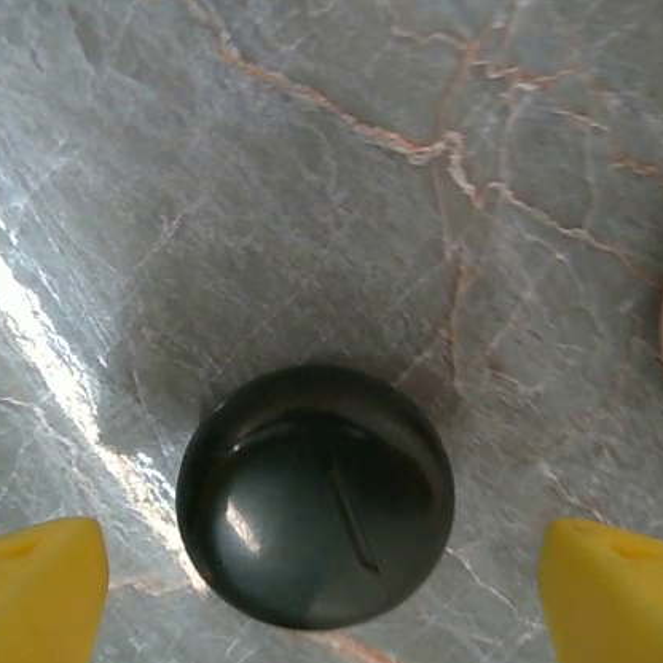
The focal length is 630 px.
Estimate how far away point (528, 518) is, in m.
0.127
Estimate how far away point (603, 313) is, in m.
0.117
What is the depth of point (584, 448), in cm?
12.4
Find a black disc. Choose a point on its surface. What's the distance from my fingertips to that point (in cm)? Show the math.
Where the fingertips would meet: pixel (322, 546), depth ≈ 9.3 cm
Black disc: pixel (314, 496), depth ≈ 10.6 cm
Ahead = object depth - fingertip depth = 10.6 - 9.3 = 1.3 cm
Right of the fingertips ≈ -0.1 cm
Down from the fingertips ≈ -0.4 cm
Total distance = √(ahead² + right² + down²) = √(1.3² + (-0.1)² + (-0.4)²) = 1.4 cm
